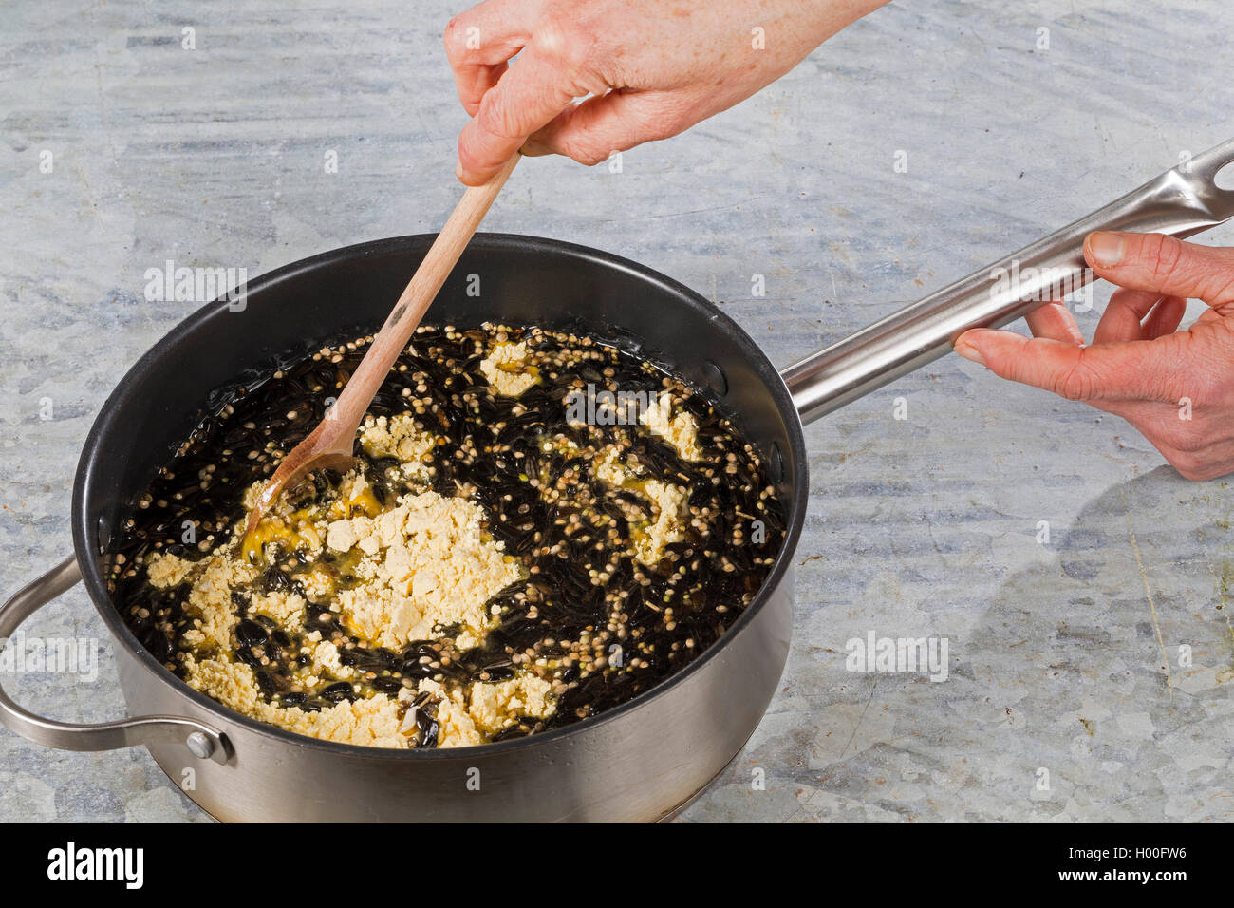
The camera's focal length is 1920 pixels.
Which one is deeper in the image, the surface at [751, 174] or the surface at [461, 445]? The surface at [751, 174].
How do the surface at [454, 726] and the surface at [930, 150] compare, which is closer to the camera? The surface at [454, 726].
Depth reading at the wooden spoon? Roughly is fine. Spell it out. Six hundred forty-nine millimetres.
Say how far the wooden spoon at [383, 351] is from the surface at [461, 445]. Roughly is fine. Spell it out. Sixty-two millimetres.
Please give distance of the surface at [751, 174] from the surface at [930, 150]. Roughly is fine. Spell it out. Eighty-five millimetres.
